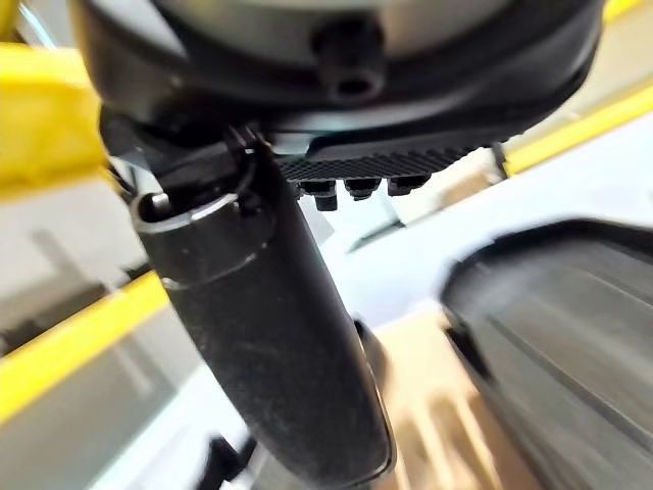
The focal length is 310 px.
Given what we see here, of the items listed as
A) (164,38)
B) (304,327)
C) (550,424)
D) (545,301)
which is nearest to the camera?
(164,38)

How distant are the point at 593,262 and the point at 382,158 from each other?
6.98 inches

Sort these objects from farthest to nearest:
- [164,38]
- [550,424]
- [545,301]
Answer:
1. [545,301]
2. [550,424]
3. [164,38]

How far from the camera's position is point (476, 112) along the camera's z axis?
5.8 cm

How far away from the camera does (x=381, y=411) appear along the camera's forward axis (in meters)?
0.087

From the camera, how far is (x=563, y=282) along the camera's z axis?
18.0 cm

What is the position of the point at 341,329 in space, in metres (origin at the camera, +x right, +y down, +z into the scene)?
(0.004, 0.017, 0.072)

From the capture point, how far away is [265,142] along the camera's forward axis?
62mm

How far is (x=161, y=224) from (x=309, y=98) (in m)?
0.035

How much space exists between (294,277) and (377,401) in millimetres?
47

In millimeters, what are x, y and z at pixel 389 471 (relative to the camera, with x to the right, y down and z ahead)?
(19, 64, 91)

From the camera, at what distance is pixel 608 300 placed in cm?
15.2

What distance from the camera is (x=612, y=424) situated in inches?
4.30

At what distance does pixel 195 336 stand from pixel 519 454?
13.6cm

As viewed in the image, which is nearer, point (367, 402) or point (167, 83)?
point (167, 83)

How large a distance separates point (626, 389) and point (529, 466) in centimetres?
4.7

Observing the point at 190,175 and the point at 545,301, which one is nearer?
the point at 190,175

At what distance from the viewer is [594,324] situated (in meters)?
0.147

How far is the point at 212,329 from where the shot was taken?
64mm

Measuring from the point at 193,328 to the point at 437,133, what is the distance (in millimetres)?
64

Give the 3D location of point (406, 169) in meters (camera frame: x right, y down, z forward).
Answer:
(0.022, -0.023, 0.084)

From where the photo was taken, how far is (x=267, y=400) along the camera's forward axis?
0.071 m
